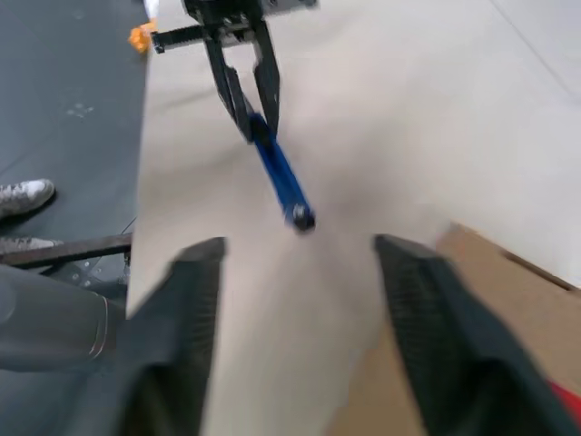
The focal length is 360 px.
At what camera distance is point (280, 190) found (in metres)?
0.204

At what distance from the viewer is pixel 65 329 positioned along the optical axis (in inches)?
13.83

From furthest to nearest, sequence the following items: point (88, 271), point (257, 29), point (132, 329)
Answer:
point (88, 271) > point (257, 29) > point (132, 329)

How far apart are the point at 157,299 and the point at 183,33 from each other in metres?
0.215

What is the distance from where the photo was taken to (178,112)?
301 mm

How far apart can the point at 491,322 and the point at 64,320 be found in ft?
1.280

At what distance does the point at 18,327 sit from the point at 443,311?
357 millimetres

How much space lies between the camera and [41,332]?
0.326m

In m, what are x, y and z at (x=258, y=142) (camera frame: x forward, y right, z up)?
(0.228, -0.016, 0.048)

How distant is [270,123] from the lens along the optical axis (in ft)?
0.744

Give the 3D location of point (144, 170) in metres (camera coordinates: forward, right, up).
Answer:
(0.272, -0.105, 0.036)

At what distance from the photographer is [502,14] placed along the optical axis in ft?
1.347

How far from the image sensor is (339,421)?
183 millimetres

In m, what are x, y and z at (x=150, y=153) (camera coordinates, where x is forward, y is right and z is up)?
(0.280, -0.104, 0.051)

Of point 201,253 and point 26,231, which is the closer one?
point 201,253

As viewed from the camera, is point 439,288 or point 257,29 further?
point 257,29

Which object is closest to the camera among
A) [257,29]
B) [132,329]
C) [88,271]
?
[132,329]

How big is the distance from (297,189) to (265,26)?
0.105 metres

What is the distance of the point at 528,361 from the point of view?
0.062 meters

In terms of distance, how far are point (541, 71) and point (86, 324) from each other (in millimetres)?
538

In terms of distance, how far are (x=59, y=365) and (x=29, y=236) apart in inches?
27.12

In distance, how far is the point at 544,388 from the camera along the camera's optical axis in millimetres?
59
